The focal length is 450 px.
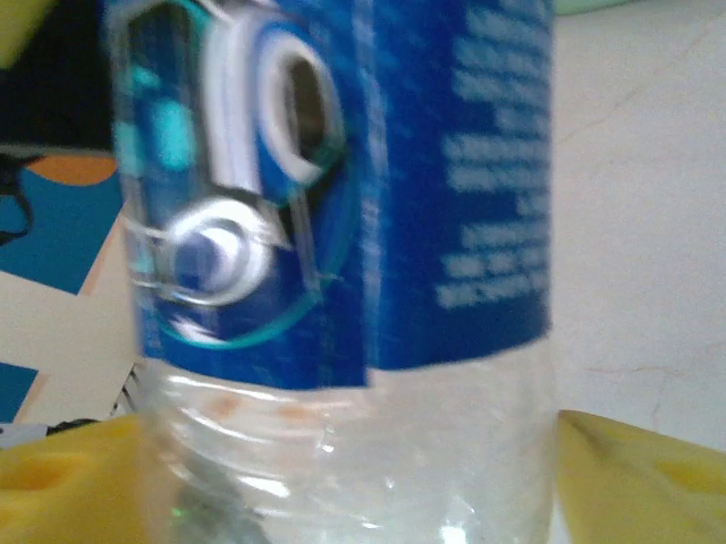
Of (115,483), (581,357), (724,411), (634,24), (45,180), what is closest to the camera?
(115,483)

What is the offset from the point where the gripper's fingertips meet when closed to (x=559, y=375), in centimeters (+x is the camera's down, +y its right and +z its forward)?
(2.4, 10.9, 15.2)

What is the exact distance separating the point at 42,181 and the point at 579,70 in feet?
2.244

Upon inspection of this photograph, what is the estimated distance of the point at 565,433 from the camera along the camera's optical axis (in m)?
0.088

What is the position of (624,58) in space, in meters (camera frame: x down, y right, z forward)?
(-0.145, 0.179, 0.299)

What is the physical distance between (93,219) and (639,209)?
0.707 m

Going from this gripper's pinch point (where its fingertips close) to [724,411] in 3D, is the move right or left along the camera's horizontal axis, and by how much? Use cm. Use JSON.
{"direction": "right", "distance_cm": 15.6}

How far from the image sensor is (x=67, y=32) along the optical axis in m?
0.089

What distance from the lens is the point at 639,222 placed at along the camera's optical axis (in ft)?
0.817

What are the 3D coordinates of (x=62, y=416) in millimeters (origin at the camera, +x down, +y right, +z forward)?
(228, -470, 696)

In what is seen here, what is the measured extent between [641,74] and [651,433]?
291 millimetres

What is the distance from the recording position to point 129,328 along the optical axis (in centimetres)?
73.2

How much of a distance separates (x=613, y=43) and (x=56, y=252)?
0.725 metres

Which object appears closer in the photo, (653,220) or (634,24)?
(653,220)

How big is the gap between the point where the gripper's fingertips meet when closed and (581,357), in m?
0.191

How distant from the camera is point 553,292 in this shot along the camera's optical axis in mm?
269

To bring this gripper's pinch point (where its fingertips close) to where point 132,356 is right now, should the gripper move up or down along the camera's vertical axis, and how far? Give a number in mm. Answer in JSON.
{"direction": "down", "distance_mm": 108}

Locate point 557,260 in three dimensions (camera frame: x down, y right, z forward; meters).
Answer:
(-0.007, 0.122, 0.276)

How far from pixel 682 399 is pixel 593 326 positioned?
5.4 centimetres

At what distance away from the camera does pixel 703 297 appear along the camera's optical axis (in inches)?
8.39

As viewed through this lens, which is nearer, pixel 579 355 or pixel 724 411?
pixel 724 411

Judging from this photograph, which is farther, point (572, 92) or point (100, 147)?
point (572, 92)

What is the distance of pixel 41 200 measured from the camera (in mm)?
630

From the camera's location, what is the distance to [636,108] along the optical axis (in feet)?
0.911

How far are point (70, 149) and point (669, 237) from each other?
266 millimetres

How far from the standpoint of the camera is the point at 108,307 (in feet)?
2.318

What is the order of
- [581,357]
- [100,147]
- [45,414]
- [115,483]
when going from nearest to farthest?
[115,483]
[100,147]
[581,357]
[45,414]
